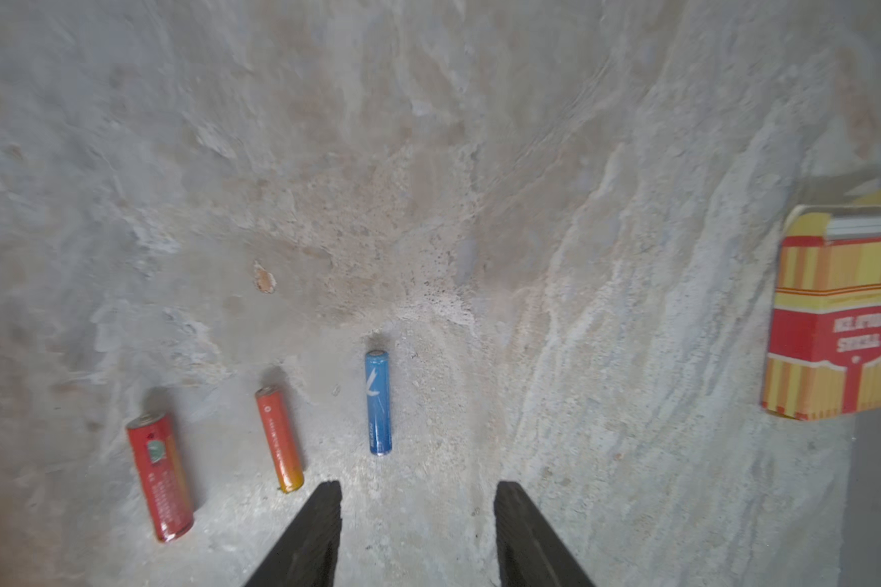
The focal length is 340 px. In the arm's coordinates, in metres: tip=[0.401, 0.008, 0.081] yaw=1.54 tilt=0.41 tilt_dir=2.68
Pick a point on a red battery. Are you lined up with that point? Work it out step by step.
Red battery: at (151, 430)
Spot straight below the gripper: (393, 403)
Error right in the picture: about -0.096 m
Error up in the picture: about 0.000 m
Picture right, in the arm's axes = (cos(yaw), sin(yaw)) = (cos(1.54), sin(1.54)) = (0.031, 1.000)
Picture up, in the arm's axes = (-sin(yaw), cos(yaw)) = (-1.000, 0.031)
Move = error right * picture right + error up * picture up = -0.096 * (0.031, 1.000) + 0.000 * (-1.000, 0.031) = (-0.003, -0.096) m
New position = tip + move = (0.401, 0.008) + (-0.003, -0.096) = (0.398, -0.088) m
Distance to move = sqrt((-0.003)^2 + (-0.096)^2) = 0.096 m
Lined up (within 0.02 m)? 0.096 >= 0.02, so no
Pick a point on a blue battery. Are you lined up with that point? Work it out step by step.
Blue battery: at (376, 359)
Spot straight below the gripper: (393, 403)
Error right in the picture: about -0.009 m
Error up in the picture: about 0.022 m
Picture right, in the arm's axes = (cos(yaw), sin(yaw)) = (cos(1.54), sin(1.54)) = (0.031, 1.000)
Picture up, in the arm's axes = (-sin(yaw), cos(yaw)) = (-1.000, 0.031)
Move = error right * picture right + error up * picture up = -0.009 * (0.031, 1.000) + 0.022 * (-1.000, 0.031) = (-0.022, -0.008) m
New position = tip + move = (0.401, 0.008) + (-0.022, -0.008) = (0.379, 0.000) m
Distance to move = sqrt((-0.022)^2 + (-0.008)^2) = 0.023 m
Lined up (within 0.02 m)? 0.023 >= 0.02, so no
